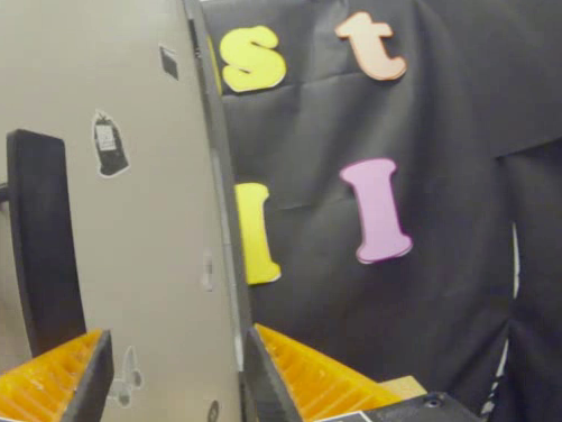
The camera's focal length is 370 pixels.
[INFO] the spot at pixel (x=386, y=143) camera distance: 476 mm
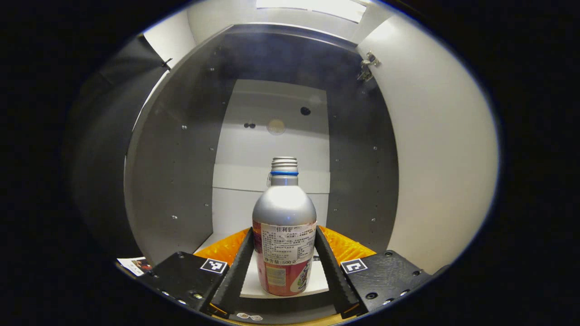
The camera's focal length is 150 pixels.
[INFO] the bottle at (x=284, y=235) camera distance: 105 mm
